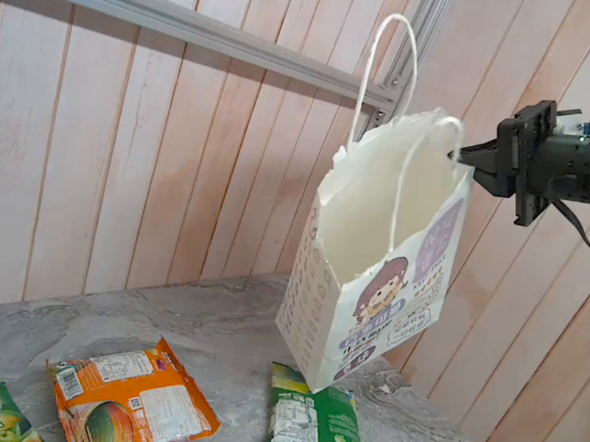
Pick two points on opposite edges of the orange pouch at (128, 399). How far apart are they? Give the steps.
Physical size ≈ 14.1 cm
Opposite edges: (61, 423), (192, 378)
Apparent size = √((192 - 61)² + (423 - 378)²) = 139 px
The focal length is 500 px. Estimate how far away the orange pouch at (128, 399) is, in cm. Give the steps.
Depth = focal length · physical size / apparent size = 500 · 14.1 / 139 = 50.7 cm
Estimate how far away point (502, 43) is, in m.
0.80
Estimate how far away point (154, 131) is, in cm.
64.0
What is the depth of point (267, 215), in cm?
86.9
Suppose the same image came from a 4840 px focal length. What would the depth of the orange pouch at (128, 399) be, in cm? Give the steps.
Depth = focal length · physical size / apparent size = 4840 · 14.1 / 139 = 491.0 cm
